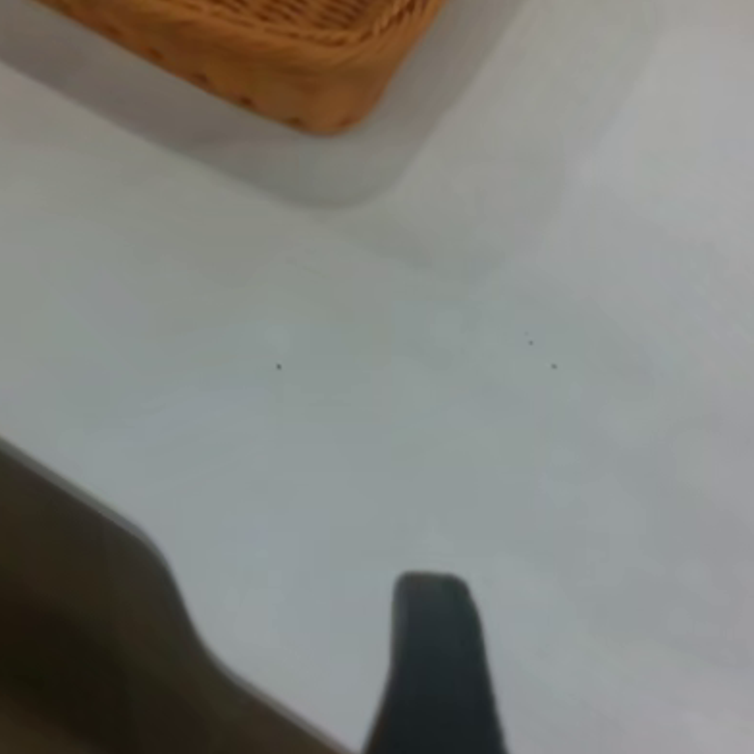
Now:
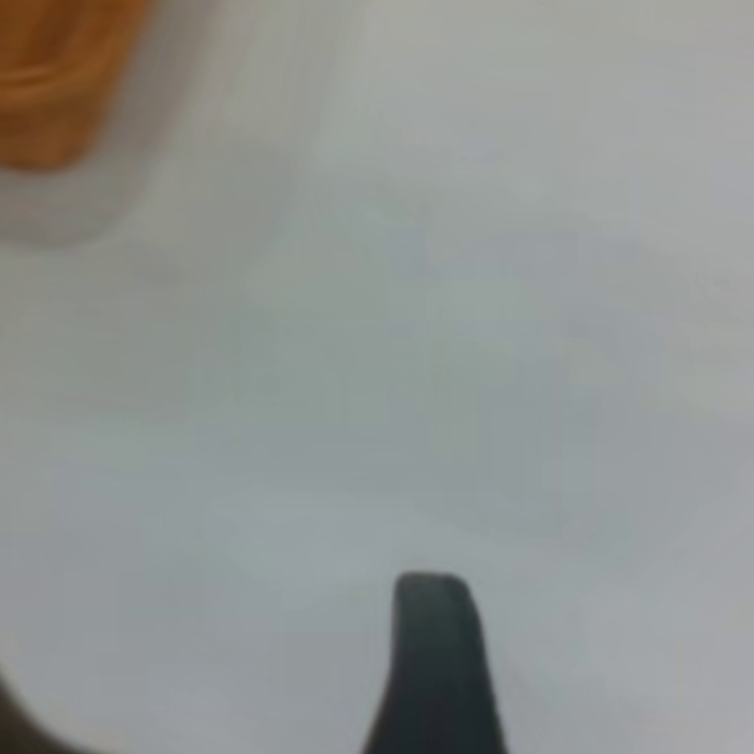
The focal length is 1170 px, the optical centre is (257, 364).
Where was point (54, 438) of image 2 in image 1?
[266, 382]
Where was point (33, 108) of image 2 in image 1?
[328, 68]
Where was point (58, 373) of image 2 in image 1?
[283, 322]
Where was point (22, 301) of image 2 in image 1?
[264, 248]
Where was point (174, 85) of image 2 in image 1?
[455, 76]
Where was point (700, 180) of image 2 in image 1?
out of view
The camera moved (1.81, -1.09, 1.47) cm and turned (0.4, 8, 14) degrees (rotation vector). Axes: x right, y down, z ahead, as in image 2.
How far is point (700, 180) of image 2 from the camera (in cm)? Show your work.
In image 1: out of view, so can't triangulate
Depth ≈ 50.6 cm
